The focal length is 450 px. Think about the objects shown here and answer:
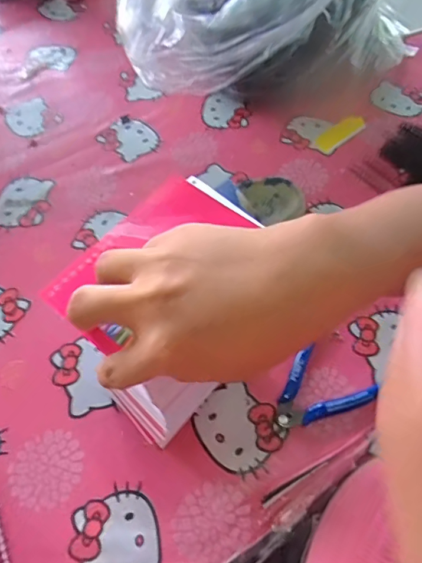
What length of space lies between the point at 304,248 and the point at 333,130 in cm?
49.4

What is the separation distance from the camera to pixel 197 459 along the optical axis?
0.422 m

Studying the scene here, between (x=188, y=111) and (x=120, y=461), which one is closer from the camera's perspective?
(x=120, y=461)

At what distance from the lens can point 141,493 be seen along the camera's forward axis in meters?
0.407

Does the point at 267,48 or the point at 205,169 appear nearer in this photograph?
the point at 267,48

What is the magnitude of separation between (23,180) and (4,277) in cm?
14.8

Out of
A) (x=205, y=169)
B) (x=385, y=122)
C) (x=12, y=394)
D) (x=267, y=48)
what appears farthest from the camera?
(x=385, y=122)

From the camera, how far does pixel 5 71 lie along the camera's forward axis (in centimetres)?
69.0

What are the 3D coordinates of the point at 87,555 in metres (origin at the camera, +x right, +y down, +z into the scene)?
(-0.103, 0.224, 0.382)

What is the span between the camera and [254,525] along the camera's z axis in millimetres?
398

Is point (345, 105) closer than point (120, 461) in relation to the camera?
No

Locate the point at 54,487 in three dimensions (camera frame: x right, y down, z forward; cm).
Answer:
(-14.0, 18.1, 40.6)

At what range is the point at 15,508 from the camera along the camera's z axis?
0.392m

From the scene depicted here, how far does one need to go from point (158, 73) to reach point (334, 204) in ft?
0.899

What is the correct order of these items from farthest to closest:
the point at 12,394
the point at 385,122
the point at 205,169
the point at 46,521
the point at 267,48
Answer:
the point at 385,122 > the point at 205,169 > the point at 267,48 > the point at 12,394 > the point at 46,521

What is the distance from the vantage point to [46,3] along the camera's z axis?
2.576 feet

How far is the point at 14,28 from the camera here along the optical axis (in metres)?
0.748

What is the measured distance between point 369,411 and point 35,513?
0.312 meters

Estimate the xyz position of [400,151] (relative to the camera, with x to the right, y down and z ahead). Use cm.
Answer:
(25.4, -17.7, 61.3)

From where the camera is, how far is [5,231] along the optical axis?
533 mm

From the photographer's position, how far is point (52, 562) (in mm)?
378

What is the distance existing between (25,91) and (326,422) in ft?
2.051

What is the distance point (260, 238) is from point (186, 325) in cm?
5.3
